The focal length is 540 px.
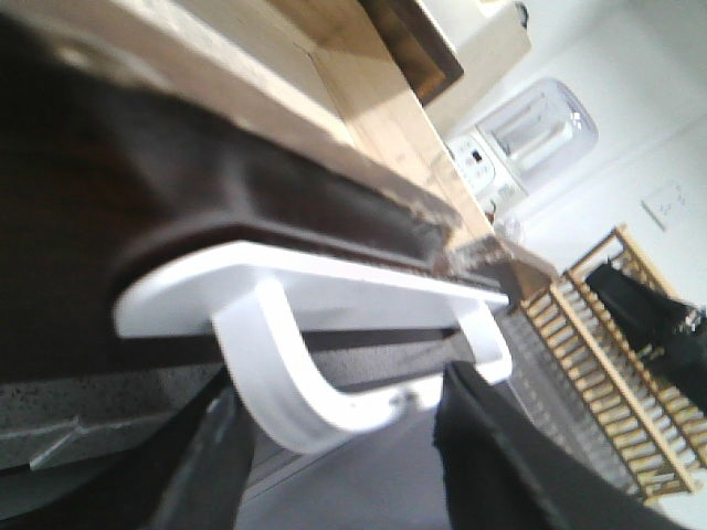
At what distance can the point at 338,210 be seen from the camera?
0.094 metres

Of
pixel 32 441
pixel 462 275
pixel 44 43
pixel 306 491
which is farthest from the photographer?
pixel 306 491

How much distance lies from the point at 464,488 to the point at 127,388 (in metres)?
0.195

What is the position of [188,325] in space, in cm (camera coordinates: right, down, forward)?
(-3.0, 1.5, 9.9)

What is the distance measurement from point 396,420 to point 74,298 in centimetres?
6.8

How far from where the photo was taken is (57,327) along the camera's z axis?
0.087 m

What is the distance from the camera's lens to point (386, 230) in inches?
4.42

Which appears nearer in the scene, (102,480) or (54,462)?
(102,480)

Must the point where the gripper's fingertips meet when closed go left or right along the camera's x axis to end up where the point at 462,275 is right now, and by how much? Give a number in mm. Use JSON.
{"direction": "right", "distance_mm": 37}

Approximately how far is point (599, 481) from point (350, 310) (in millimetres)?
76

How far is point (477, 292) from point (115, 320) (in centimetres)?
13.9

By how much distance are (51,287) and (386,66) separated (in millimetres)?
337

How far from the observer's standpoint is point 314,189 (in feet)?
0.272

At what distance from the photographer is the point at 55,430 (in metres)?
0.218

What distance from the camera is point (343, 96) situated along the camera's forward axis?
1.282 feet

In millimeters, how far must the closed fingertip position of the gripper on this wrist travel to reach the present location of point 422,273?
49

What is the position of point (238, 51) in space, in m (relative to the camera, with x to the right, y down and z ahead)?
(-0.062, -0.103, 0.294)

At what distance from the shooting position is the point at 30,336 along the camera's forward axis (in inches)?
3.36

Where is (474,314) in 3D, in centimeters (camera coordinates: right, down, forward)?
(4.8, 2.8, 21.8)

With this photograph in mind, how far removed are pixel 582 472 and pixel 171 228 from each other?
0.065m

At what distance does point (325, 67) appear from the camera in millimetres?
399

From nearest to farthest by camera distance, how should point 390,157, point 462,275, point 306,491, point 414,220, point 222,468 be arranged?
point 222,468, point 414,220, point 462,275, point 306,491, point 390,157

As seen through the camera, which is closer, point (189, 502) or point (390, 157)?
point (189, 502)

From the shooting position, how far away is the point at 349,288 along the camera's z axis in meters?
0.121

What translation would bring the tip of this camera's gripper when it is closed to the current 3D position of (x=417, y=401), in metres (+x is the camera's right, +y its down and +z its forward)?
(0.015, 0.003, 0.008)

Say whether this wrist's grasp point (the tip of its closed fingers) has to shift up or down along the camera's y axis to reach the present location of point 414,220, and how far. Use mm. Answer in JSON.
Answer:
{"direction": "up", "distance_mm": 38}

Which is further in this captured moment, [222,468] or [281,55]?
[281,55]
